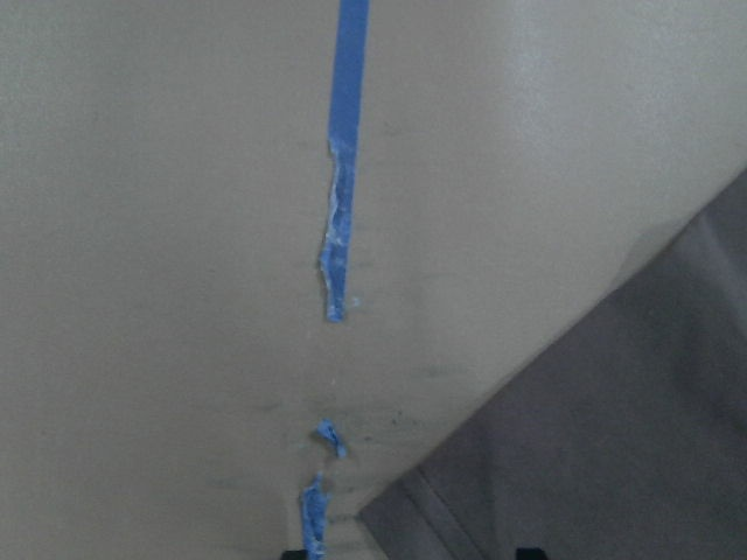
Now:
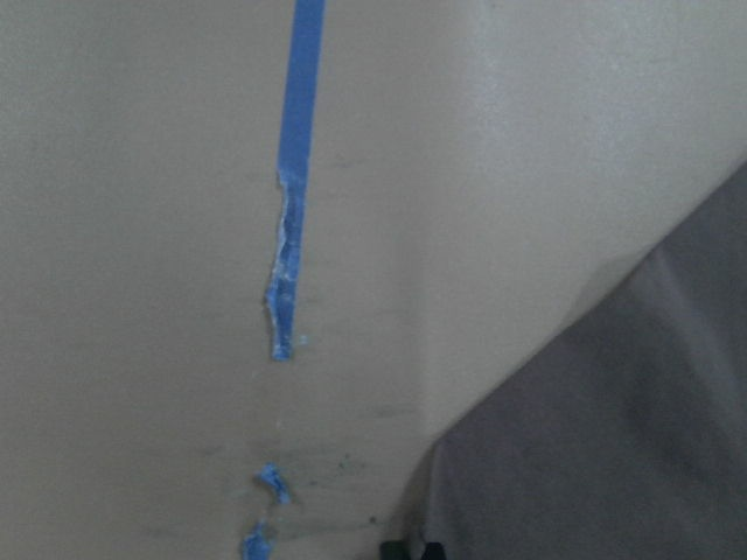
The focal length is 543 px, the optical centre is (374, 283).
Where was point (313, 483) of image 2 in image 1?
[367, 439]
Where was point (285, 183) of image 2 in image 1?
[336, 151]
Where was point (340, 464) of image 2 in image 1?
[393, 422]
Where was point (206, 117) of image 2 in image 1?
[259, 88]
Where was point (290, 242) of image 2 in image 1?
[341, 208]
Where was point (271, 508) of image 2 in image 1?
[328, 461]
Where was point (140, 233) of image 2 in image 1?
[198, 200]
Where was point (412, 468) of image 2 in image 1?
[463, 426]
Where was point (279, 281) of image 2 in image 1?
[332, 246]
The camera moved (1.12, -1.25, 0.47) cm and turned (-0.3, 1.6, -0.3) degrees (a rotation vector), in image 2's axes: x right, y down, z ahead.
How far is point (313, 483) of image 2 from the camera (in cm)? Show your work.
Match in image 1: (367, 439)
Lens distortion: small
With the camera's turn undone = (367, 439) rotated by (0.3, -1.6, 0.3) degrees = (351, 436)
Parallax in y = 436 - 483 = -47 px
Pixels from centre = 436 - 283 = 153 px
Depth = (focal length * move down - pixels from centre * move ahead) / parallax = (543 * (-1.25) - 153 * 0.47) / (-47) = (-678.75 - 71.91) / (-47) = -750.66 / (-47) = 16.0 cm
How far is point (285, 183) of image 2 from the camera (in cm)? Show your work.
Match in image 1: (336, 151)
Lens distortion: small
With the camera's turn undone = (336, 151) rotated by (0.3, -1.6, 0.3) degrees = (321, 147)
Parallax in x = 321 - 285 = 36 px
Pixels from centre = 321 - 374 = -53 px
Depth = (focal length * move right - pixels from centre * move ahead) / parallax = (543 * 1.12 - (-53) * 0.47) / 36 = (608.16 - (-24.91)) / 36 = 633.07 / 36 = 17.6 cm
